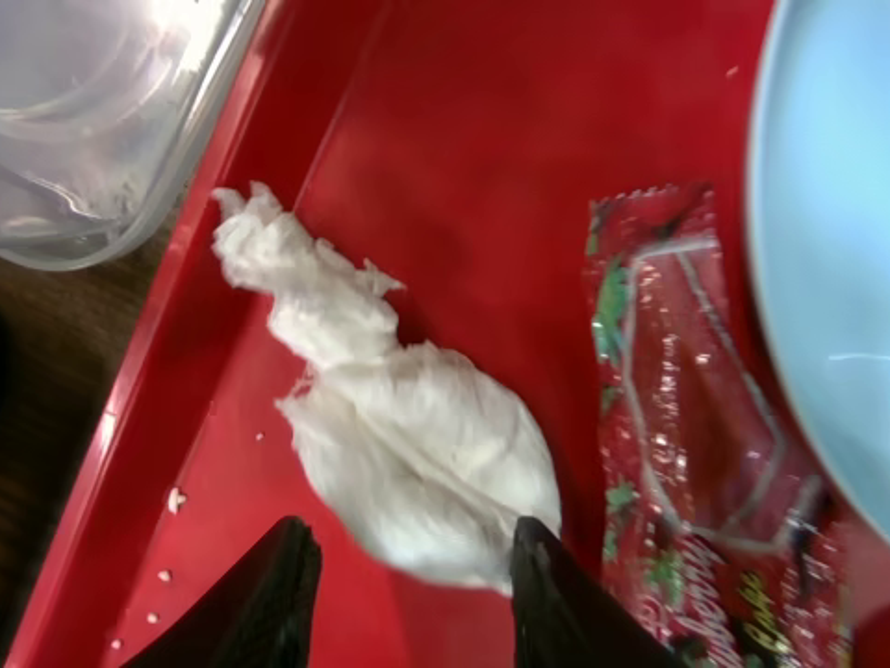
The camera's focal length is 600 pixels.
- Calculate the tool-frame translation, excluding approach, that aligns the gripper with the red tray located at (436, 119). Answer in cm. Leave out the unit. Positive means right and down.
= (0.5, -5.9)
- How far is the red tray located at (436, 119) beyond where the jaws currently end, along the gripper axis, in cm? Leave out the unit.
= 5.2
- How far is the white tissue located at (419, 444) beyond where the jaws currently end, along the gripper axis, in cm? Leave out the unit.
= 2.1
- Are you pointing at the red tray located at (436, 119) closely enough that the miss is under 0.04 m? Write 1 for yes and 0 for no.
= 0
